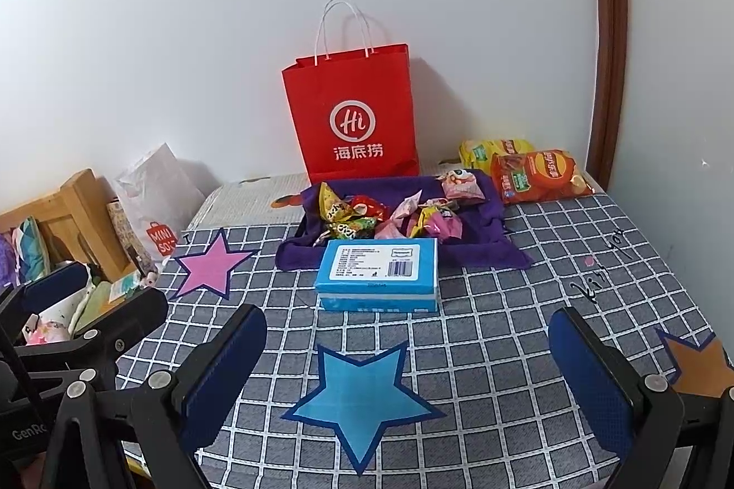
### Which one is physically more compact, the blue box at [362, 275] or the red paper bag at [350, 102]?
The blue box

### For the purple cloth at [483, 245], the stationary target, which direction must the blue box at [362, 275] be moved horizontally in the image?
Right

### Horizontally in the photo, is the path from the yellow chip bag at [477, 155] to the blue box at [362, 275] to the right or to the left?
Left

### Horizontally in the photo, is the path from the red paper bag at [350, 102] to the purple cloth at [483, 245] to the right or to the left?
Right

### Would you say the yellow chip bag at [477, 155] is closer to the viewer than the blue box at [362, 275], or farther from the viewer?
Farther

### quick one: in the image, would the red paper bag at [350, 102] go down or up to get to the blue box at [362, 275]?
Down

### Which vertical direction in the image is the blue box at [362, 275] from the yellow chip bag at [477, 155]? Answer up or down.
Down

